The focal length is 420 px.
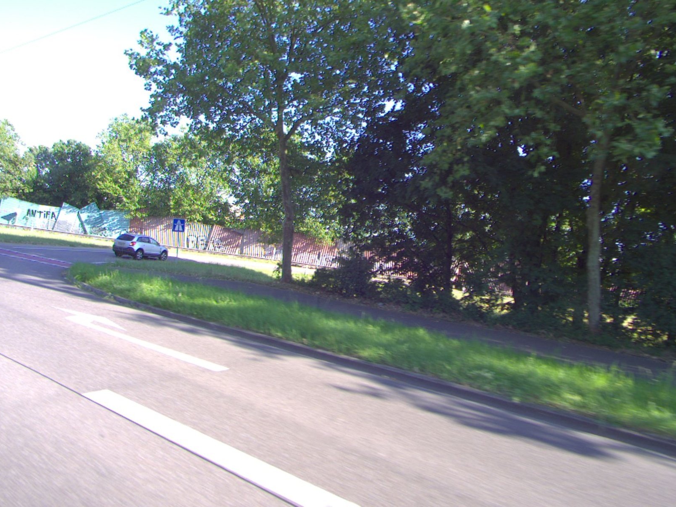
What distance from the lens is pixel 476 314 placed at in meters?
14.7

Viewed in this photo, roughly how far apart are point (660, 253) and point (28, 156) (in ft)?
263

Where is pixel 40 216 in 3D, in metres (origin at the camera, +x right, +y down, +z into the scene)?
(-44.58, -5.24, 63.53)

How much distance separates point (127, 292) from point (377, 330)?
625cm

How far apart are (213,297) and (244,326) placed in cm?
267

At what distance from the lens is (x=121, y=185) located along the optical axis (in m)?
60.8

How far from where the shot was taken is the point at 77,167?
67187 mm

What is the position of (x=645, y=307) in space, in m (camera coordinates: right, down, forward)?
(8.17, 1.38, 10.89)

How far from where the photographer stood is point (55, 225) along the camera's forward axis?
6332 centimetres

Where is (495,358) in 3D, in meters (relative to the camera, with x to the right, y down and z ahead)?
(2.62, 1.68, 6.86)

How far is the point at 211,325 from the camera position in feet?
26.8

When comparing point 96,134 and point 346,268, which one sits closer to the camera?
point 346,268

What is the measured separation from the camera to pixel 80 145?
221 ft

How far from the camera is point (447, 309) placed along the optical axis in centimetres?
1428

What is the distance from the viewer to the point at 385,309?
15.1m

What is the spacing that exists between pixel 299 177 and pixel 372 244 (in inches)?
174

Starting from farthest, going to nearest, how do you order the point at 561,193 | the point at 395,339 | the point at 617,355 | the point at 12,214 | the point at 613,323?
the point at 12,214 > the point at 561,193 > the point at 613,323 > the point at 617,355 > the point at 395,339

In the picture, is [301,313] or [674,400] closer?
[674,400]

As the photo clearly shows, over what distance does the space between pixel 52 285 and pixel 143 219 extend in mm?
53808

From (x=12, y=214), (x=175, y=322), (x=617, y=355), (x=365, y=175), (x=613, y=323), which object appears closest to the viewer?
(x=175, y=322)

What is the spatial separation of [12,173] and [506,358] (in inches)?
3110

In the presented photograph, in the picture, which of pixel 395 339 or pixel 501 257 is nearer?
pixel 395 339

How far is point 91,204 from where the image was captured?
6275cm
